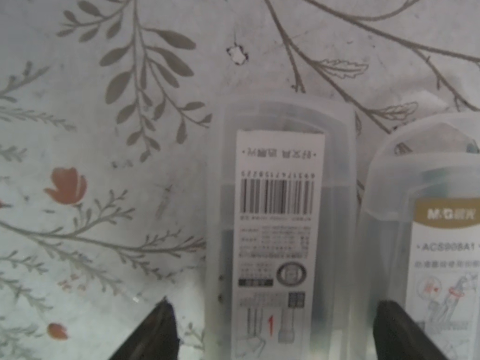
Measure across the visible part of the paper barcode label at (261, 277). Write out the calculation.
Real size ≈ 2.4 cm
Edge pixels: (233, 276), (313, 279)
Size in pixels = √((313 − 233)² + (279 − 276)²) = 80 px
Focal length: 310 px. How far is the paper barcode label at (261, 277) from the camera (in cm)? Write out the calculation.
Depth = focal length × real size ÷ size in pixels = 310 × 2.4 ÷ 80 = 9.3 cm
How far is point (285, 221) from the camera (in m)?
0.093
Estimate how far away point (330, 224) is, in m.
0.103
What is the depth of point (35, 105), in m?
0.095
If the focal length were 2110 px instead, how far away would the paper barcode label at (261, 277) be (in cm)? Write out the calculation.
Depth = focal length × real size ÷ size in pixels = 2110 × 2.4 ÷ 80 = 63.3 cm
